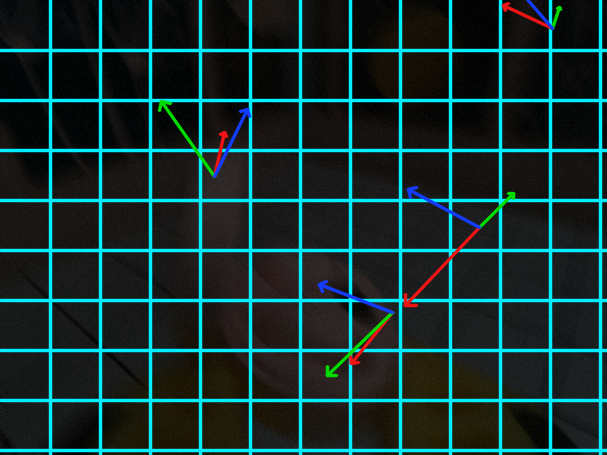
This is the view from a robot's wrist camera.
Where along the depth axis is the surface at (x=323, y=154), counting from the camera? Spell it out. ninety-three centimetres
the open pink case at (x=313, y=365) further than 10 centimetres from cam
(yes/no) no
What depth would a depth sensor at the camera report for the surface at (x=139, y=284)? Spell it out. forty-nine centimetres
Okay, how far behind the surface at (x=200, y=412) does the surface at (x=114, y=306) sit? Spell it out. thirty-eight centimetres
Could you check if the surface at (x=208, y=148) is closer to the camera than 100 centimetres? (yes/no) yes
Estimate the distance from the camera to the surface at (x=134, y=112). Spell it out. fifty-eight centimetres
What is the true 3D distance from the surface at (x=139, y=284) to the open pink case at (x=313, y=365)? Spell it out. forty-seven centimetres
